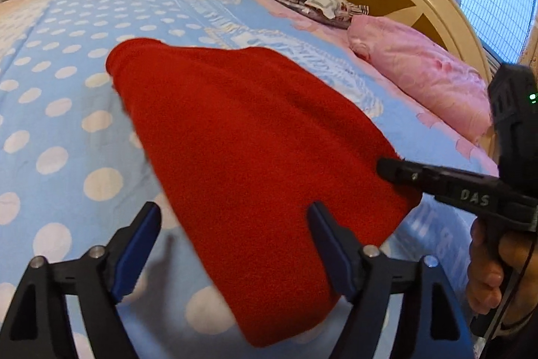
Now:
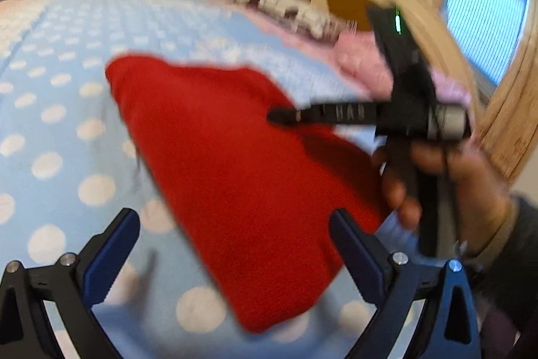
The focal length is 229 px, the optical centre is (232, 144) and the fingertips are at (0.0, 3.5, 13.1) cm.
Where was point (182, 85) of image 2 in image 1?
[187, 71]
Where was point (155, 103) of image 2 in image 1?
[158, 90]
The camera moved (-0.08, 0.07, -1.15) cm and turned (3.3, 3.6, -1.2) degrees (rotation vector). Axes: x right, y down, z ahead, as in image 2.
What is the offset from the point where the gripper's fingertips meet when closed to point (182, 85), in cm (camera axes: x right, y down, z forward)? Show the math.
Same point in image 1: (187, 71)
Lens distortion: small
Corrected for the turn = (187, 71) rotated by (-3.3, -3.6, 1.2) degrees = (174, 83)
Disparity in x = 174 - 182 = -8 px, too small to triangulate
Estimated depth ≈ 21.1 cm
Right of the camera ≈ -4.8 cm
Down from the camera ≈ -5.6 cm
Offset = (right, down, depth) - fingertips = (-4.8, -5.6, 21.1) - (0.0, 3.5, 13.1) = (-4.8, -9.1, 8.0) cm
Would the fingertips close on that exact spot? no
